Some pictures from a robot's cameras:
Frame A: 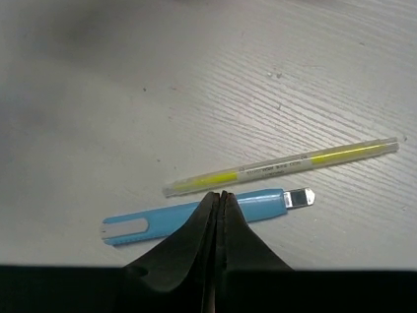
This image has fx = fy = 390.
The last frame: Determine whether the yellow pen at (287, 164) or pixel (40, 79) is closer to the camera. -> the yellow pen at (287, 164)
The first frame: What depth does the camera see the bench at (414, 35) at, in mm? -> 236 mm
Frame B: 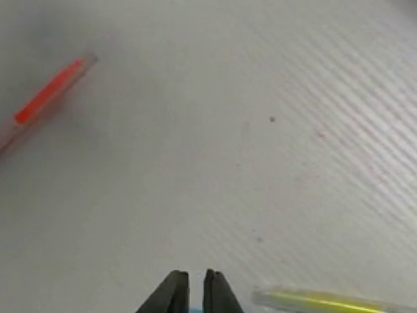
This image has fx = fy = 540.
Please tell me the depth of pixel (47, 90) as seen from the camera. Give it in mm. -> 294 mm
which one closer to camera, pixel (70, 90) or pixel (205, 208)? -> pixel (205, 208)
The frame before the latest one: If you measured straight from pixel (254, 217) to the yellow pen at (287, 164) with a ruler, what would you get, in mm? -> 39 mm
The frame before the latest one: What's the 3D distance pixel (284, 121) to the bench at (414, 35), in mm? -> 99 mm
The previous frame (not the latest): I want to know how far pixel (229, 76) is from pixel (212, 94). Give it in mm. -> 17 mm
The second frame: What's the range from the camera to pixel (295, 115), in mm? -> 241 mm
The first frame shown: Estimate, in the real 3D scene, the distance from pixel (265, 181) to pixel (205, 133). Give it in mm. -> 53 mm
